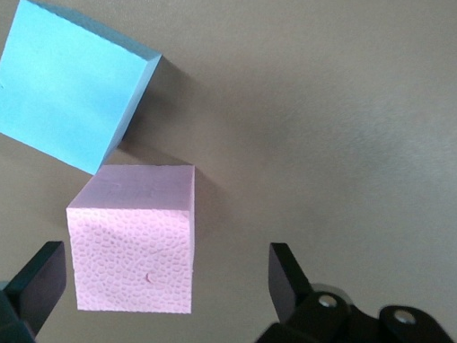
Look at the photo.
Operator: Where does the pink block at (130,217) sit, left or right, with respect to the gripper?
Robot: left
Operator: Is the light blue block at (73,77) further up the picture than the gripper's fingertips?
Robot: yes
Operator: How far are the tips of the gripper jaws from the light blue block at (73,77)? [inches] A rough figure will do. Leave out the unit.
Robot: 4
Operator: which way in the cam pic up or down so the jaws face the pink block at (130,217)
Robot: up
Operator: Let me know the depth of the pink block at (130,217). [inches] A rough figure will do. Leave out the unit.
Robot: 7
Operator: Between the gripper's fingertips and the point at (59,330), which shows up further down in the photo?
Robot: the point at (59,330)
